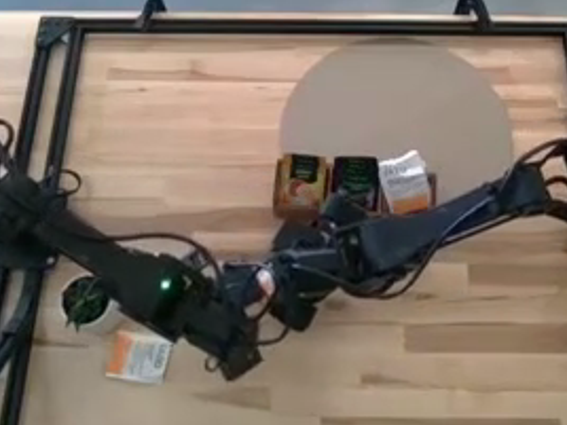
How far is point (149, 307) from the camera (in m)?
0.74
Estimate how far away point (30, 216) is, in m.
0.67
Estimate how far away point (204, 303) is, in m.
0.79
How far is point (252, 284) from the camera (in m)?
0.87
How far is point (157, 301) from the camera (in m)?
0.74
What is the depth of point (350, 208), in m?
0.95
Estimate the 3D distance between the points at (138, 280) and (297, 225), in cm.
23.5
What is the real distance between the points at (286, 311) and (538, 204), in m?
0.37
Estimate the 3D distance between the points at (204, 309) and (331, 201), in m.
0.26
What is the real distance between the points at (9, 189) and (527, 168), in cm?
52.1
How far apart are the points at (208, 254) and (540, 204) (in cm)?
45.9
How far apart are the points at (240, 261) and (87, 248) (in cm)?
23.6
